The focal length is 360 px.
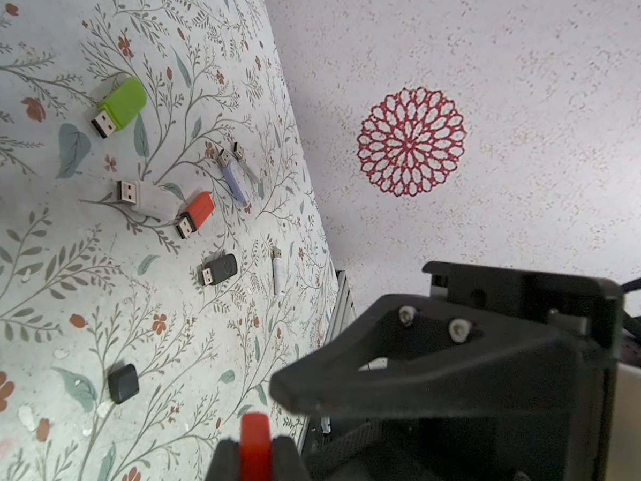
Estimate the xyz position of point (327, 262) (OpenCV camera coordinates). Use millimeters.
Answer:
(7, 39, 676)

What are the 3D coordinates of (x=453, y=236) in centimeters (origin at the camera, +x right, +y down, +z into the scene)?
(24.0, -0.6, 72.4)

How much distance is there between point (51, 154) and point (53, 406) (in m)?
0.12

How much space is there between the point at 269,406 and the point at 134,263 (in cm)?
21.8

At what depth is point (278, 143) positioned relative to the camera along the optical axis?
516 mm

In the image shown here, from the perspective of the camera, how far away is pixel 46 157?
0.564 feet

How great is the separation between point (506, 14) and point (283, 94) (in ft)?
1.09

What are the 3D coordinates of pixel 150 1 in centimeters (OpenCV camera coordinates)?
(-13.9, -18.2, 28.0)

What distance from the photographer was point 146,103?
10.10 inches

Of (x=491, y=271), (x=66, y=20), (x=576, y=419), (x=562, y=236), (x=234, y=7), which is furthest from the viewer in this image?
(x=562, y=236)

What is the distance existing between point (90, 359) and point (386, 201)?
23.72 inches

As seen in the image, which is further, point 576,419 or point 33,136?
point 33,136

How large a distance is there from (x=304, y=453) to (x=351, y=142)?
48.5 centimetres

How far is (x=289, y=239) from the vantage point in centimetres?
50.1

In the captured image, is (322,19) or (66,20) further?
(322,19)

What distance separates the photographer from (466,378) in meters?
0.10

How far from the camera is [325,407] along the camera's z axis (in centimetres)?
9.3

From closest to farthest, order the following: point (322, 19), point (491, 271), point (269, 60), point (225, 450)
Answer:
point (225, 450)
point (491, 271)
point (269, 60)
point (322, 19)

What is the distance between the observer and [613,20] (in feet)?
1.84

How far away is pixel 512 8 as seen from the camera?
1.863 ft

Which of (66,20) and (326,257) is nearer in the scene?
(66,20)

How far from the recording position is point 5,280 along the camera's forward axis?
0.14 m

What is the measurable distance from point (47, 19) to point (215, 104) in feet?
0.58
